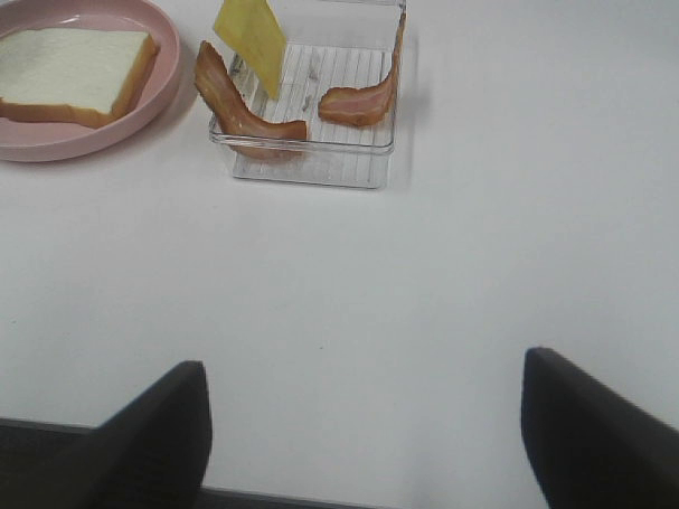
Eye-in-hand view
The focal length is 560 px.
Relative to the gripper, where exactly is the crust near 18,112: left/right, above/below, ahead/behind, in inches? The move is 10.3 in left, 0.5 in up and 14.3 in forward.
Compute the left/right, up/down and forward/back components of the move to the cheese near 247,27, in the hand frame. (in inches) Move the gripper 3.2 in left, 3.0 in up and 15.2 in forward.
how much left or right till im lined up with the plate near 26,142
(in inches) From here, 10.0 in left.
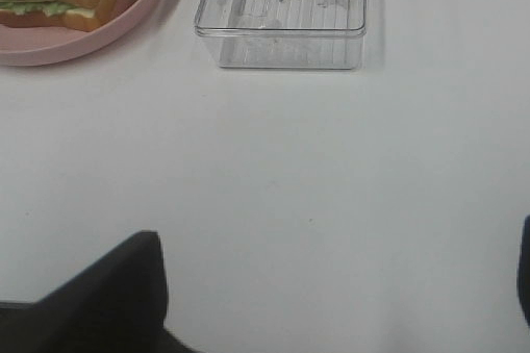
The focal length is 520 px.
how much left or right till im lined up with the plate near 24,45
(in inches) From here, 10.1 in left.
